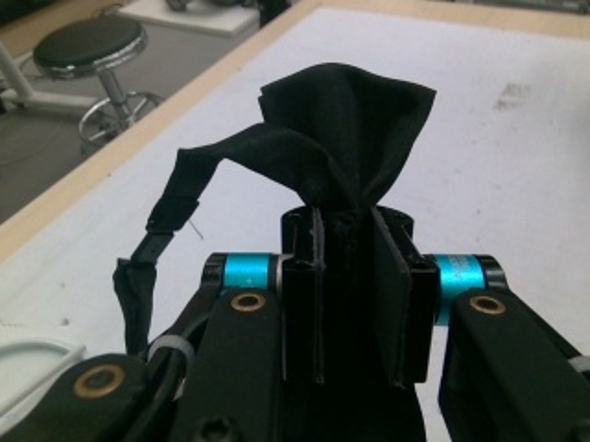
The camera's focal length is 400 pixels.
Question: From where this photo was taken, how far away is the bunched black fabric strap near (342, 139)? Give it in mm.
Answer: 87 mm or so.

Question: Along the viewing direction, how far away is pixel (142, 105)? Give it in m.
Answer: Around 1.441 m.

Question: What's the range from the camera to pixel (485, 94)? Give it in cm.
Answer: Roughly 38.8 cm from the viewpoint.

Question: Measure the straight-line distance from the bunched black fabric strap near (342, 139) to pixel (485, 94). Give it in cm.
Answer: Around 36.5 cm.

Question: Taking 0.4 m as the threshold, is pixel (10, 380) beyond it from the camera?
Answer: Nope

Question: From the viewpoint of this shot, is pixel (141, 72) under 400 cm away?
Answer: Yep

